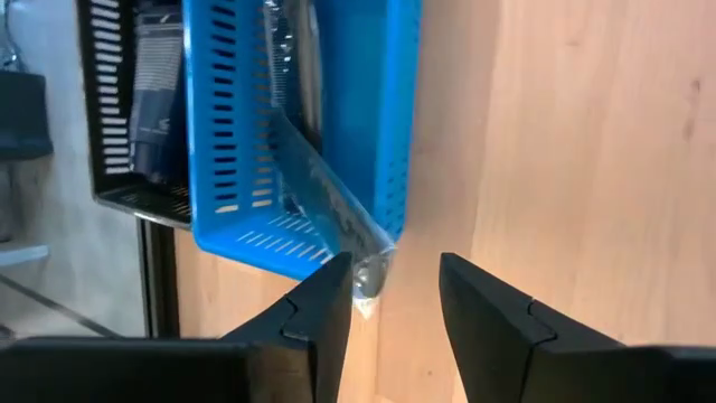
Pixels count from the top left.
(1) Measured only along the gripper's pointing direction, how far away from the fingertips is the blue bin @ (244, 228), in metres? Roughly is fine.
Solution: ~0.09 m
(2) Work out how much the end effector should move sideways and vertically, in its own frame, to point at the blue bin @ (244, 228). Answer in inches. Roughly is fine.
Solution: left: 3 in / down: 1 in
